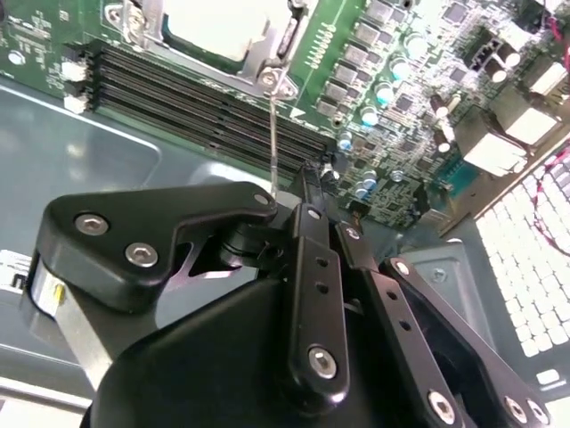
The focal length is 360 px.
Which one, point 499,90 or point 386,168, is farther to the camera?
point 386,168

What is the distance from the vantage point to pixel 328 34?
0.168m

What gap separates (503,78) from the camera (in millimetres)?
162

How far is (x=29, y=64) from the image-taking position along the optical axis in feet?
0.649

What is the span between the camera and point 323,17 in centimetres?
16.3

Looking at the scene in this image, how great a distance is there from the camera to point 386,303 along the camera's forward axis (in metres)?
0.087

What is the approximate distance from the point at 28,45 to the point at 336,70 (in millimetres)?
166

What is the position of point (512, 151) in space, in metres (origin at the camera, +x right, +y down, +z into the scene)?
(0.108, -0.029, 0.166)

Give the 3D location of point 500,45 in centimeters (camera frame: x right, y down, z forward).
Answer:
(9.5, -7.3, 15.2)

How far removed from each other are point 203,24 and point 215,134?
64 mm

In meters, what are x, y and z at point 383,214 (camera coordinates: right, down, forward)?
(0.069, 0.002, 0.243)

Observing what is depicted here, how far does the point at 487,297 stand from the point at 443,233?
0.173 feet

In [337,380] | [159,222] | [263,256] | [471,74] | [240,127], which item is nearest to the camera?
[337,380]

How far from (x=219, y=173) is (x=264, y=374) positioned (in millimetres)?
176

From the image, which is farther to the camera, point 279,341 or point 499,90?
point 499,90

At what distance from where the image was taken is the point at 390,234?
0.812ft

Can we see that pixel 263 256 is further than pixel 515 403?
Yes

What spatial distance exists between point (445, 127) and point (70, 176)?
202 millimetres

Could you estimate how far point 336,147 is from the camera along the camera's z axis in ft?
0.665

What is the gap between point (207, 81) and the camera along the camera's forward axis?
0.190 metres

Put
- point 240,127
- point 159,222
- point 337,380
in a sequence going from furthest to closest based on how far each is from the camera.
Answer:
point 240,127
point 159,222
point 337,380

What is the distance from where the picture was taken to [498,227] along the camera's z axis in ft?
0.565

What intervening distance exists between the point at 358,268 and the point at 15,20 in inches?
8.40
